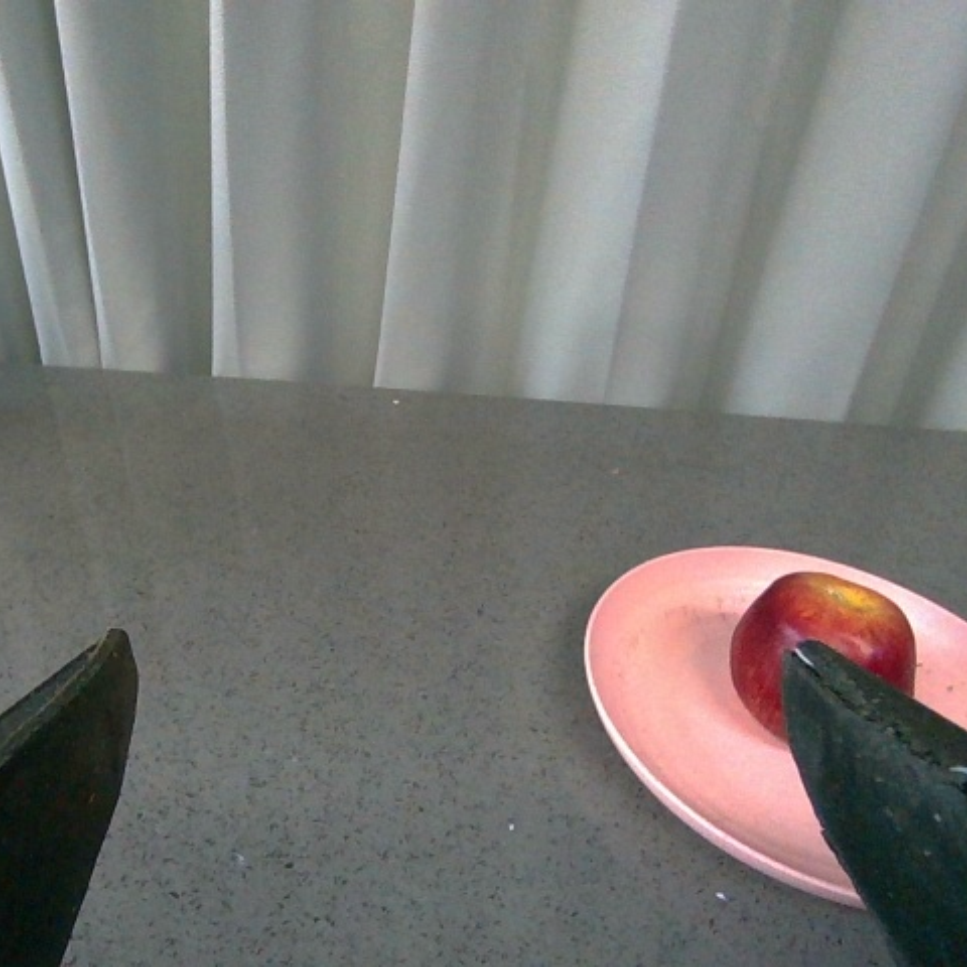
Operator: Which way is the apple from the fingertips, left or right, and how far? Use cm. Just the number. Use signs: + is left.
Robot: -19.9
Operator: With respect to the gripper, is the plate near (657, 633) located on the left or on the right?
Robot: right
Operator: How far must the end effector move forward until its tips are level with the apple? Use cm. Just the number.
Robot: 21.4
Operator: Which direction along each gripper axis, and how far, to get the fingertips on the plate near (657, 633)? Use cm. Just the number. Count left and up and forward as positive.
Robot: [-15.0, -22.4, 27.5]
